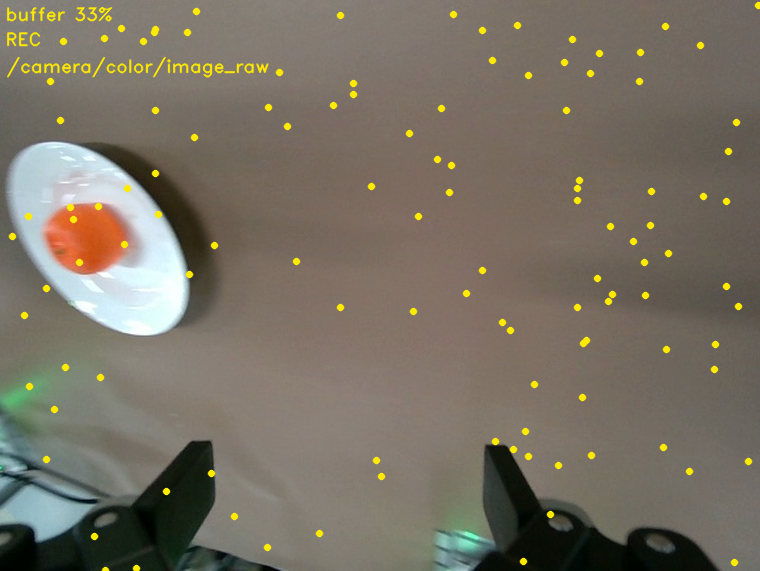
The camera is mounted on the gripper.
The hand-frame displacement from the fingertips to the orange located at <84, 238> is 28.4 cm to the left, 7.4 cm up and 30.4 cm forward.
